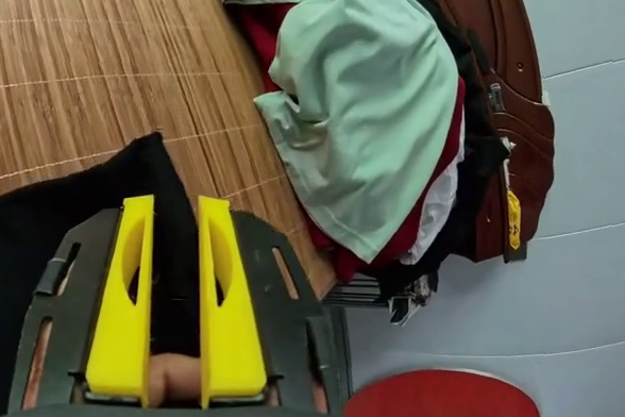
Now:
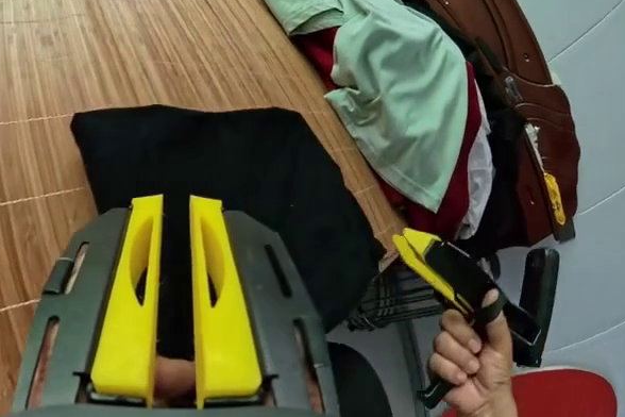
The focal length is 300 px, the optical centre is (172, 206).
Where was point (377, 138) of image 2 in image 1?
[313, 173]
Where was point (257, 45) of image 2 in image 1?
[163, 23]
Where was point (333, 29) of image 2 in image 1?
[283, 6]
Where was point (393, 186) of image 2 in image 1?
[322, 229]
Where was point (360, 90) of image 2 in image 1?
[302, 107]
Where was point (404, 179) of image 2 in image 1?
[337, 224]
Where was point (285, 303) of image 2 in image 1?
on the gripper
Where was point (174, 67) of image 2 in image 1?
out of view
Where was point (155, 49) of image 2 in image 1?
out of view
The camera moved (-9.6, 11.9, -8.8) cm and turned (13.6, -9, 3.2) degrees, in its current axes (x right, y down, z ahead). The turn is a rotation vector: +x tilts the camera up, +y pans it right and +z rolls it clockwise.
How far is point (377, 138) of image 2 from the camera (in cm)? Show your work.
Same point in image 1: (313, 173)
Lens distortion: too large to triangulate
Depth: about 36.6 cm
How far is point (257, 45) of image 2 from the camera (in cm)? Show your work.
Same point in image 1: (163, 23)
Lens distortion: too large to triangulate
Depth: about 39.0 cm
